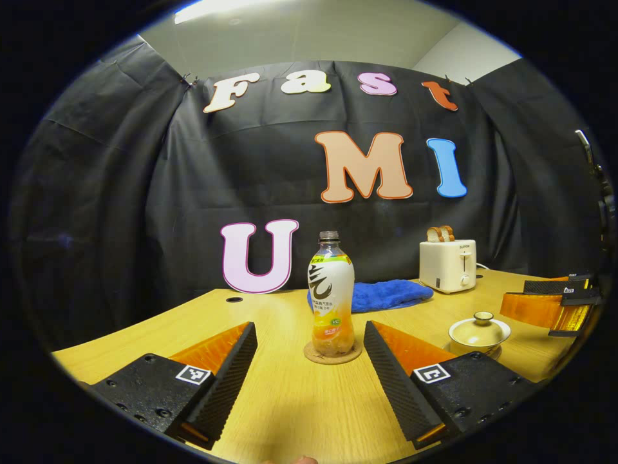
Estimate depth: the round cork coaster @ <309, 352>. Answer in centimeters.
Approx. 26.3 cm.
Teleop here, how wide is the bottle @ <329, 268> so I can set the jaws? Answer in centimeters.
Approx. 5.1 cm.
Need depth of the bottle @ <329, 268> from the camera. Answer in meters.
Approx. 0.235 m.
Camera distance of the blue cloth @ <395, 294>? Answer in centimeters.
Approx. 45.3 cm.
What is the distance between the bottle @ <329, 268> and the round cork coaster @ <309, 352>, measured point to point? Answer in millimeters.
Approx. 159 mm.
